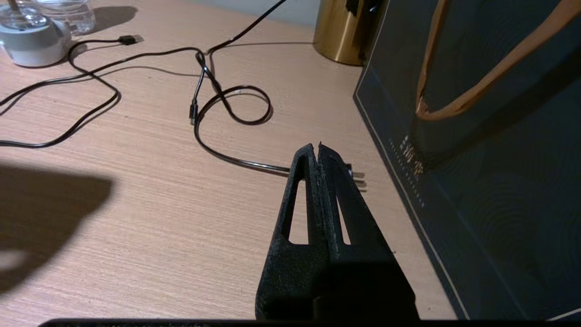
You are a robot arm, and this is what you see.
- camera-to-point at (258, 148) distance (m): 0.319
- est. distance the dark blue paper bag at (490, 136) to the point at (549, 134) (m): 0.037
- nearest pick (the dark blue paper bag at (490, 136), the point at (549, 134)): point at (549, 134)
